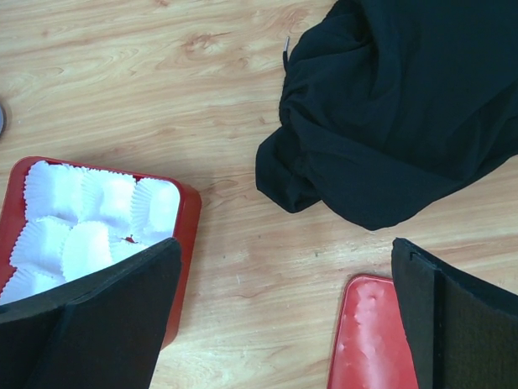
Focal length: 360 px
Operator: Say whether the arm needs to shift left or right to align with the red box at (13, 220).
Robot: Left.
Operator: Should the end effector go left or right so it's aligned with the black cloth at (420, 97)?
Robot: Right.
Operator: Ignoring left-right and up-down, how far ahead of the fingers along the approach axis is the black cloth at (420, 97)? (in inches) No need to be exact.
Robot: Approximately 10 in.
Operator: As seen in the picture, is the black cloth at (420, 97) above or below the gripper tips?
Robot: Above.
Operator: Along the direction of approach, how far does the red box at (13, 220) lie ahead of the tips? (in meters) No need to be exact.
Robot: Approximately 0.15 m.
